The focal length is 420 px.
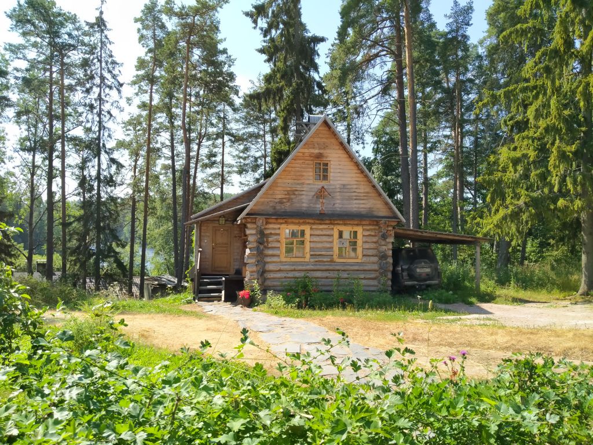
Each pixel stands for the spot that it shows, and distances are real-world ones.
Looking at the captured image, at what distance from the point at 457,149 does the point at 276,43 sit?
15415 mm

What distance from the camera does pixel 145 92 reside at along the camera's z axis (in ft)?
98.6

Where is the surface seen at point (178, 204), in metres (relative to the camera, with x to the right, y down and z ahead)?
(-11.98, -1.79, 42.06)

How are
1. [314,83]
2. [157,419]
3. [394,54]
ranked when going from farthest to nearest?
[314,83] > [394,54] > [157,419]

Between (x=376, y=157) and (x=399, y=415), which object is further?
(x=376, y=157)

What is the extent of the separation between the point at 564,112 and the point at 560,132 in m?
0.78

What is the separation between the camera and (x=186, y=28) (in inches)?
1062

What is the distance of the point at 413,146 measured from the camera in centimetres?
2123

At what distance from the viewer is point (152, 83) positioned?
2970 cm

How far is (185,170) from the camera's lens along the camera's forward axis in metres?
27.2

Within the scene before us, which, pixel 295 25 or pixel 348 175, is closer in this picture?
pixel 348 175

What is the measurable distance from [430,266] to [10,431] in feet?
55.3

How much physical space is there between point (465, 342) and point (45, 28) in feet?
99.6

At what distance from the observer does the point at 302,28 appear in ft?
88.7

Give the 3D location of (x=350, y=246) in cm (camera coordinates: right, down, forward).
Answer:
(215, 96, 1666)

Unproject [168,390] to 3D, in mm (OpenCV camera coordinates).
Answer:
(-729, 956, 2361)

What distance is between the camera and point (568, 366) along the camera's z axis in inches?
138

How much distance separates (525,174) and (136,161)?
1141 inches

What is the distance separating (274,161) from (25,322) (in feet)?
72.4

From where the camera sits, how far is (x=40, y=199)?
40.2 metres

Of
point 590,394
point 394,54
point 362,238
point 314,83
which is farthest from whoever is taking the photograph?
point 314,83

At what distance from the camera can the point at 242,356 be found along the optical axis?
3.10m

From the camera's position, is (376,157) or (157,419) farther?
(376,157)
